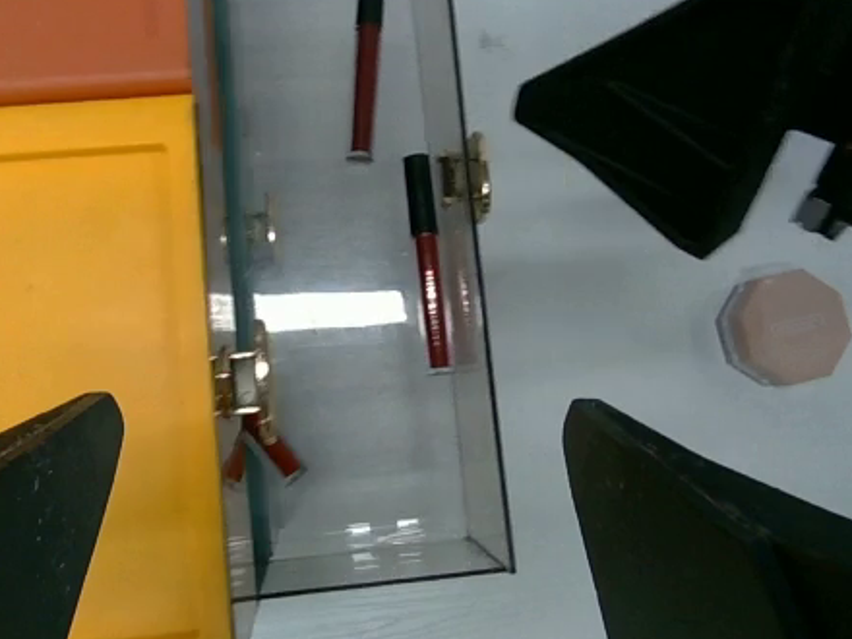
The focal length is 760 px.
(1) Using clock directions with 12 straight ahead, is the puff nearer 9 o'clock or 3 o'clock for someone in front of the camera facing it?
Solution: 9 o'clock
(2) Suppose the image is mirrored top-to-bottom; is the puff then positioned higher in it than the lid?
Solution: no
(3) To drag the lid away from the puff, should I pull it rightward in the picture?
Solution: no
